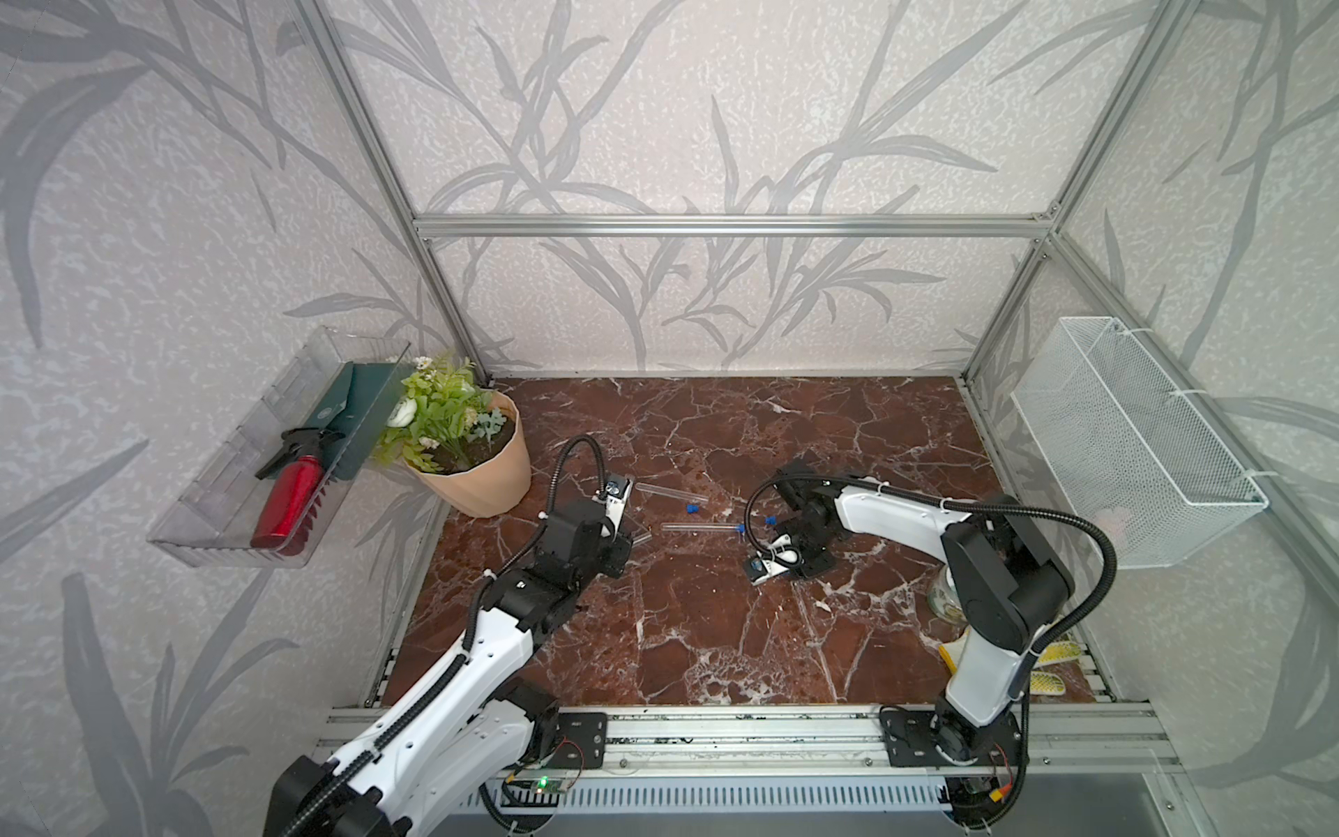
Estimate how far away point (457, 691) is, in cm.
47.4
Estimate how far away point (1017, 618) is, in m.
0.476
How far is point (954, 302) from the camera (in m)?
1.125
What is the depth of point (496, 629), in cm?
52.9
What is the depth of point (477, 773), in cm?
55.3
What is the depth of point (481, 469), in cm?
84.7
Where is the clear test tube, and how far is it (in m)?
(679, 527), 0.972 m
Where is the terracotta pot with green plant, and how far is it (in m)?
(466, 445), 0.953 m
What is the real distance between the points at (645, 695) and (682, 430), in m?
0.528
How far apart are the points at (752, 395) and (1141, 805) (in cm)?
91.2
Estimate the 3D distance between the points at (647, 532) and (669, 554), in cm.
6.1
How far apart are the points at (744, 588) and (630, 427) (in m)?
0.434
